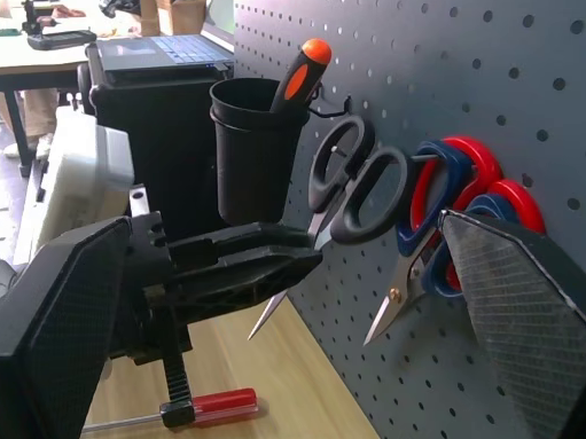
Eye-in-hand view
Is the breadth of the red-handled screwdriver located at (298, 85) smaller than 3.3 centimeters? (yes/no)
yes
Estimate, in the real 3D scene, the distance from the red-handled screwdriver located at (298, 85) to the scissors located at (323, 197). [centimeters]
approx. 8.4 centimeters
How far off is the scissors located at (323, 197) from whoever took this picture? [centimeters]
approx. 31.7 centimeters
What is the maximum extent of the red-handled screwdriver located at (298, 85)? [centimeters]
approx. 5.5 centimeters
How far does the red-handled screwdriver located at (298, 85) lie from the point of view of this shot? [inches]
approx. 13.0 inches
